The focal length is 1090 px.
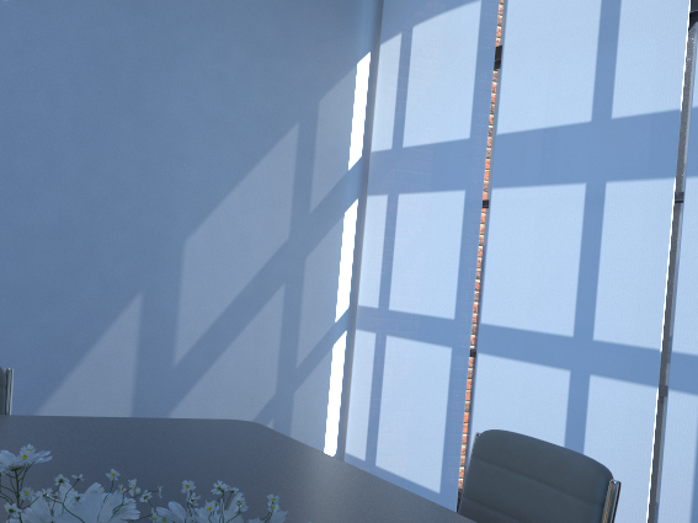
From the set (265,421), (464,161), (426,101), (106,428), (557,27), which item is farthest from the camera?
(265,421)

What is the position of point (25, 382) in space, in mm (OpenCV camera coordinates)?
(-1626, 606, 5482)

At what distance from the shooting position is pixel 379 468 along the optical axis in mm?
5762

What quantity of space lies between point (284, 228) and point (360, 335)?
2.40 feet

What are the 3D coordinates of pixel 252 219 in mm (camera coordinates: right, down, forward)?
(-526, -229, 5981)

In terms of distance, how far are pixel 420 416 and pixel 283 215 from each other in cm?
140

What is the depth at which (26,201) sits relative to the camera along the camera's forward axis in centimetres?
546

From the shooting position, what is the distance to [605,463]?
414cm

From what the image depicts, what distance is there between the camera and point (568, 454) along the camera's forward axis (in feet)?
7.31

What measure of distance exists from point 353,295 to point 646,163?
2513mm

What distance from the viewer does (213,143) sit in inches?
231

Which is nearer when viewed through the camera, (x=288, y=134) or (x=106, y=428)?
(x=106, y=428)

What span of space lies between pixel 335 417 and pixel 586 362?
225cm

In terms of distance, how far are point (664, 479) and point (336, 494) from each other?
2.05 metres

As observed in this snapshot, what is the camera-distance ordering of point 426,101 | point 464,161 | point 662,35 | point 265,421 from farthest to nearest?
point 265,421 → point 426,101 → point 464,161 → point 662,35

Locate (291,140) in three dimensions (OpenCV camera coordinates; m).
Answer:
(-0.32, -0.67, 6.06)

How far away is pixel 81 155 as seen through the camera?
5572 mm

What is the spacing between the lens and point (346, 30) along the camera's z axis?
619cm

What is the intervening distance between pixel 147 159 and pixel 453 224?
65.5 inches

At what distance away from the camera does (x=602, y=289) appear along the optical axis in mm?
4234

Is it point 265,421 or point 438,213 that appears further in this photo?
point 265,421

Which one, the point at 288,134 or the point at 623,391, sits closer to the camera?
the point at 623,391

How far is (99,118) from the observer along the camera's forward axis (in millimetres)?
5605
